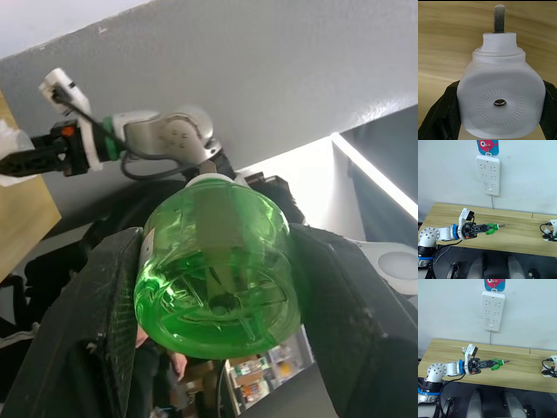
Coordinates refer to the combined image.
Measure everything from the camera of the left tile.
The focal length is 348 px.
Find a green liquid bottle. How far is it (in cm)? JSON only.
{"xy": [213, 266], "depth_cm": 7.7}
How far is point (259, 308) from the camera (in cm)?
8.2
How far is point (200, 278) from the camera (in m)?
0.079
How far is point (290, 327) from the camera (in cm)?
8.5
